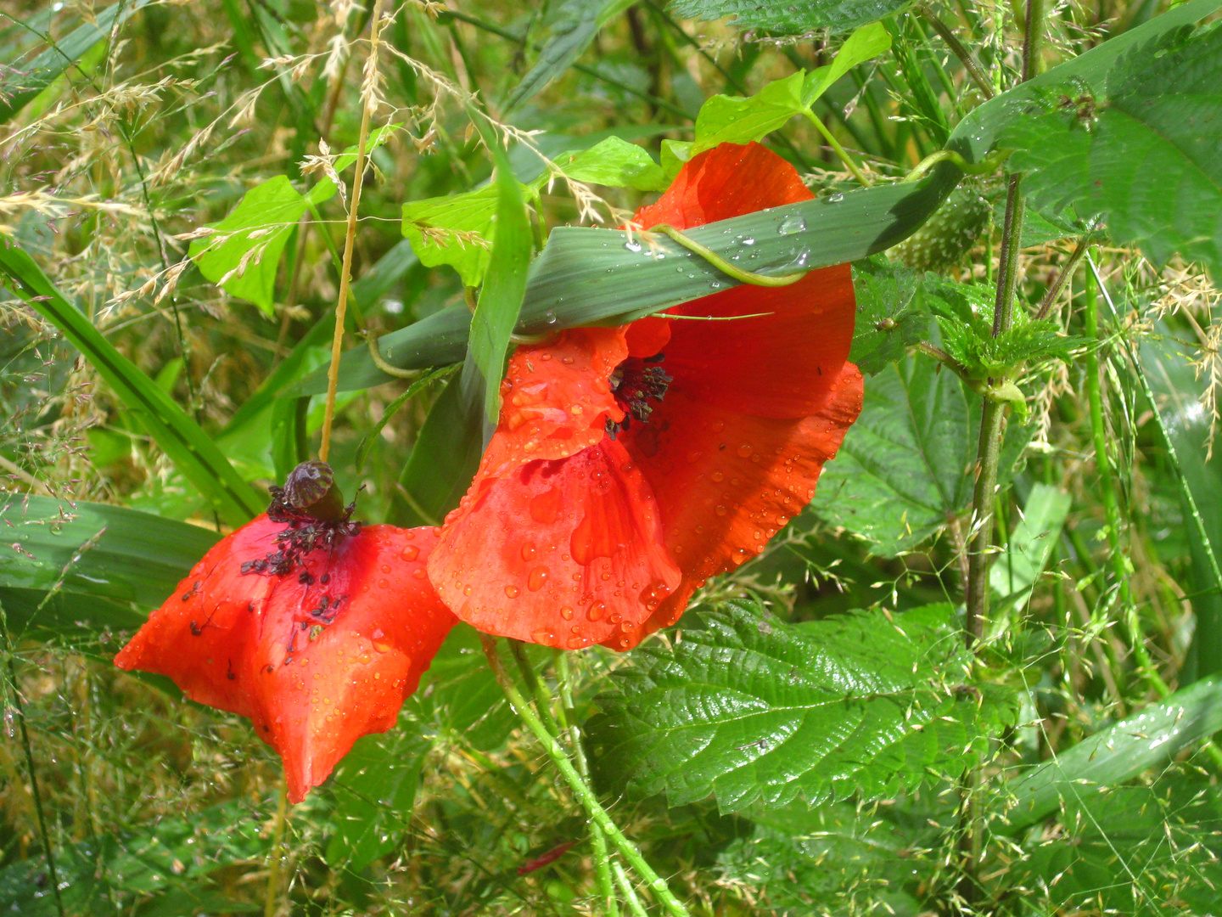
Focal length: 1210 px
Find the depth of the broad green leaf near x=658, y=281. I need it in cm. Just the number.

16.8

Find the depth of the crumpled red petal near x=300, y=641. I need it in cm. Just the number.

18.1

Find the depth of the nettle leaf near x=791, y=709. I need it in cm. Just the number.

21.4

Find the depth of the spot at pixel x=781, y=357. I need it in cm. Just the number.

18.3

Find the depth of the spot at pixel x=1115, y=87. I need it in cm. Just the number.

17.0

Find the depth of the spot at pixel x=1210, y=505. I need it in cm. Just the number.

26.6

